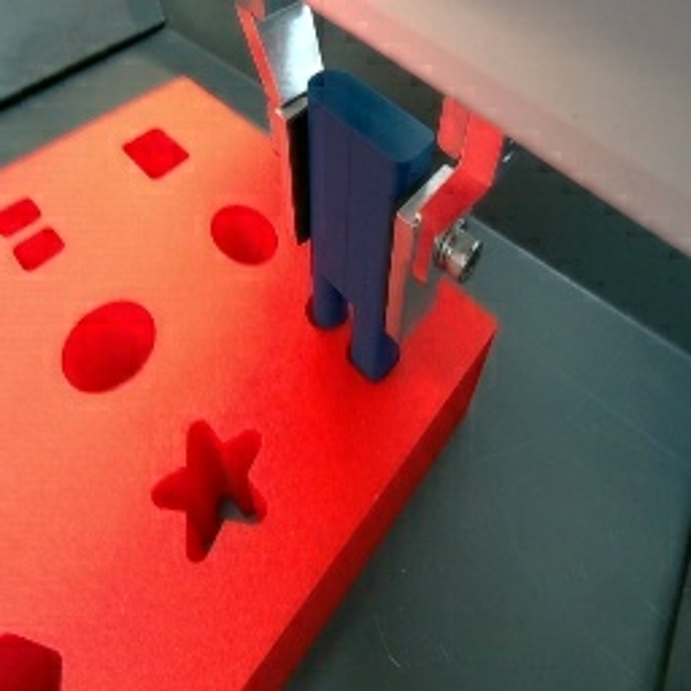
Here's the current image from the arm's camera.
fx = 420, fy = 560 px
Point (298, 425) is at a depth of 6.0 inches.
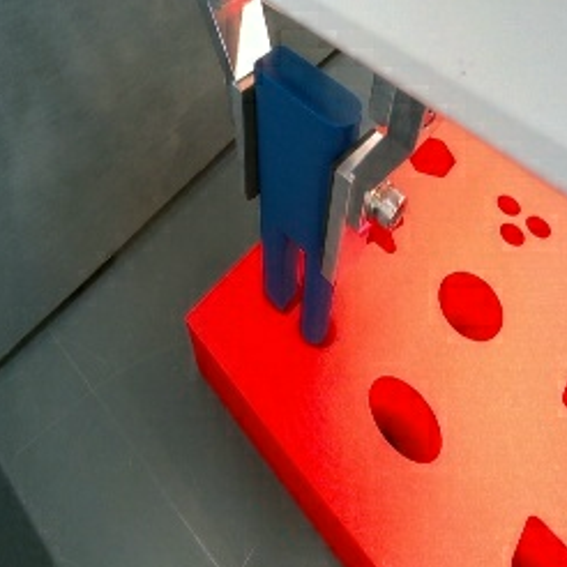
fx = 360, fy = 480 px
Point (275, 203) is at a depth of 5.8 inches.
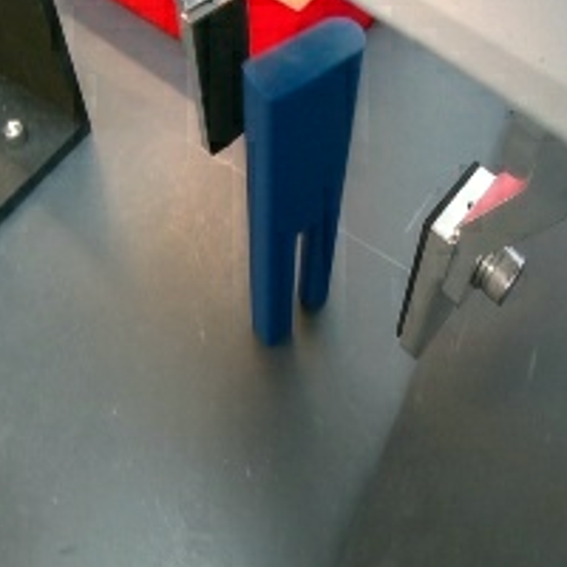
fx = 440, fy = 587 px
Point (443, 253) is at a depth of 4.4 inches.
